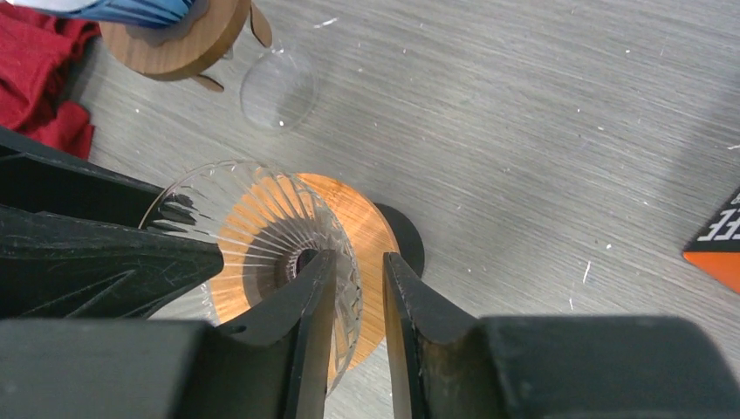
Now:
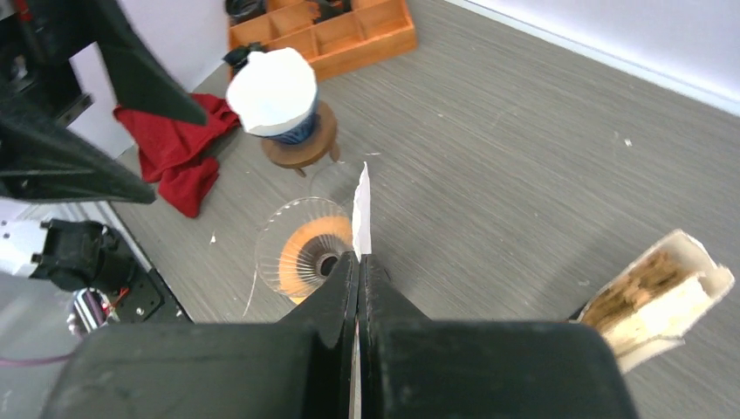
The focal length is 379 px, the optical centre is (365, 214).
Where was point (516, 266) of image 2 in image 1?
[612, 148]
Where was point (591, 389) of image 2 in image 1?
on the gripper
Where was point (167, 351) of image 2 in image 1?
on the gripper
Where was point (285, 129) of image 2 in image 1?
out of view
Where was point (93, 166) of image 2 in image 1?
moved
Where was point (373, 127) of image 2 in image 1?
out of view
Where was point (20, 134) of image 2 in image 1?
out of view
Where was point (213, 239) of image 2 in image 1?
hidden
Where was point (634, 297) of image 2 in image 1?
out of view
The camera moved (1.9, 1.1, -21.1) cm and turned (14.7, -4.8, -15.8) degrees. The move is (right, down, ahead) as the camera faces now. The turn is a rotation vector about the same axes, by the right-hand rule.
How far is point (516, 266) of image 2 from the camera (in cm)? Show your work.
Match in image 1: (612, 148)
Lens distortion: small
With the camera's turn undone = (612, 148) rotated by (-14.7, 4.8, 15.8) degrees = (659, 323)
Disparity in x = 659 - 516 = 143 px
Pixels from centre = 659 - 365 = 294 px
Depth = (focal length × move right - pixels from centre × move ahead) / disparity = (379 × 1.9 - 294 × (-21.1)) / 143 = (720.1 - (-6203.4)) / 143 = 6923.5 / 143 = 48.4 cm
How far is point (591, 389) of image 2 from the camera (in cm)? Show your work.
Match in image 1: it moves with the camera, so can't triangulate
Depth by eye ≈ 3.0 cm
